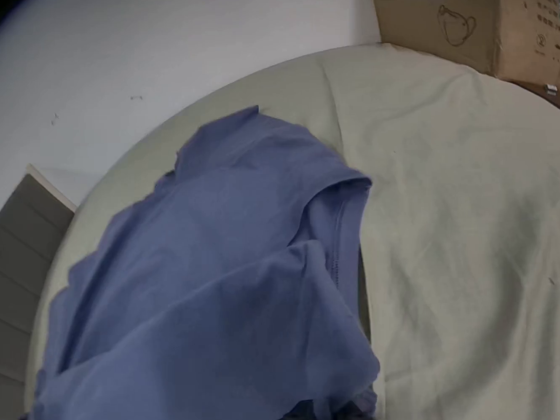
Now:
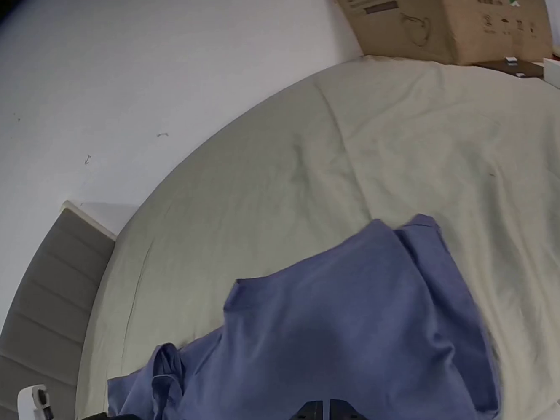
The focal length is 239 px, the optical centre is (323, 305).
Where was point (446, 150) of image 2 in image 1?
[493, 202]
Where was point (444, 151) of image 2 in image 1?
[490, 203]
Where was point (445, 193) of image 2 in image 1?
[488, 287]
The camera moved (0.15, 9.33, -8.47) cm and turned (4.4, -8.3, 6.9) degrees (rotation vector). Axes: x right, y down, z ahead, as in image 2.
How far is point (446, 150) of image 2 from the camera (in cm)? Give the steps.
Same point in image 1: (493, 202)
Lens distortion: too large to triangulate
Depth ~ 22.0 cm
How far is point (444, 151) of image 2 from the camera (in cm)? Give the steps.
Same point in image 1: (490, 203)
Lens distortion: too large to triangulate
Depth ~ 22.1 cm
